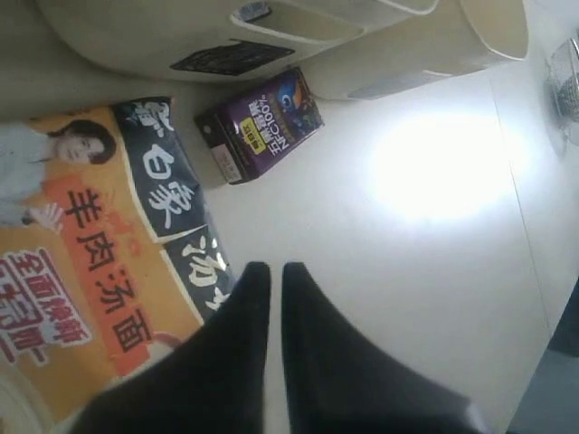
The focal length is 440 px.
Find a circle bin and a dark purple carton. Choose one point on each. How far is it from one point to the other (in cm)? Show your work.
Circle bin: at (467, 36), depth ~ 27.9 cm
Dark purple carton: at (250, 131), depth ~ 28.6 cm
Offset in the image plane ~ 14.7 cm
Depth offset = 28.6 - 27.9 = 0.7 cm
Distance = sqrt(offset in the image plane**2 + depth offset**2) = sqrt(14.7**2 + 0.7**2) = 14.7 cm
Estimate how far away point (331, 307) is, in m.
0.095
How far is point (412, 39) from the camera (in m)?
0.293
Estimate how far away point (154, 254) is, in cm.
21.1
